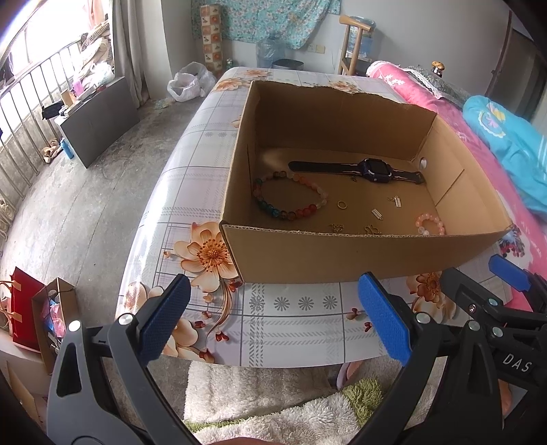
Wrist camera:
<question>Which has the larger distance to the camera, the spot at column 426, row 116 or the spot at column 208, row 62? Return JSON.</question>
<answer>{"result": "spot at column 208, row 62"}</answer>
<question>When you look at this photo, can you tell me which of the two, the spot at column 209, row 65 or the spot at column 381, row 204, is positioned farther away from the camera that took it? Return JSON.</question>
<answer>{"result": "spot at column 209, row 65"}</answer>
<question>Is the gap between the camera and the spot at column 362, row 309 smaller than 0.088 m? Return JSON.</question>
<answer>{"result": false}</answer>
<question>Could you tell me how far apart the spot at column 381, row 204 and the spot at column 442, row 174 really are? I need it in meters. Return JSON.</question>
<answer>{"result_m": 0.126}</answer>
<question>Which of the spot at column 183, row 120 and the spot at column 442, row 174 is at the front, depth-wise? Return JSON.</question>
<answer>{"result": "spot at column 442, row 174"}</answer>
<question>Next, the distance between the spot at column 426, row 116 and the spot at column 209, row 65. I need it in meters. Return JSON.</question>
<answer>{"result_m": 1.989}</answer>
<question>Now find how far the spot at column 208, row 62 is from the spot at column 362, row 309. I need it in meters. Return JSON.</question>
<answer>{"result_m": 2.144}</answer>
